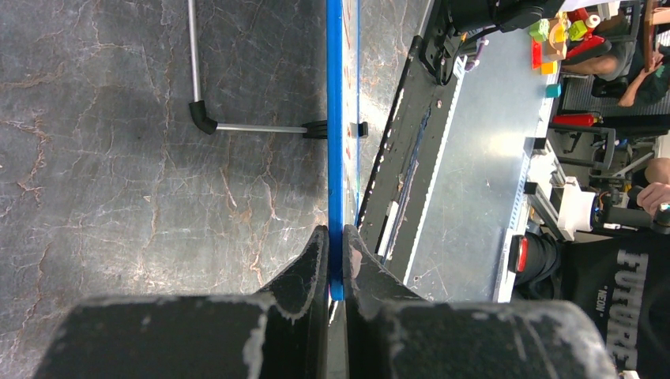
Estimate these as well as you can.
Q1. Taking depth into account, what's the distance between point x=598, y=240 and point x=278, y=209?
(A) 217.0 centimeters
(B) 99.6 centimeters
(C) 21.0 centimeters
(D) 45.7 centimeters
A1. (B) 99.6 centimeters

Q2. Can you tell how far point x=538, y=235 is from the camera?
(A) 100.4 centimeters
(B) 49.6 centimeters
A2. (A) 100.4 centimeters

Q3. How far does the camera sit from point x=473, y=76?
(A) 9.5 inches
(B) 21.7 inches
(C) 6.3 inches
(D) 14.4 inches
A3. (B) 21.7 inches

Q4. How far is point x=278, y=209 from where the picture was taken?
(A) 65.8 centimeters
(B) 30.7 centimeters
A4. (B) 30.7 centimeters

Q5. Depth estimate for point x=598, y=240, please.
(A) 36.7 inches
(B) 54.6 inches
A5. (A) 36.7 inches

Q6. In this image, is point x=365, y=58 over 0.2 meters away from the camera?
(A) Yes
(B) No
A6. (A) Yes

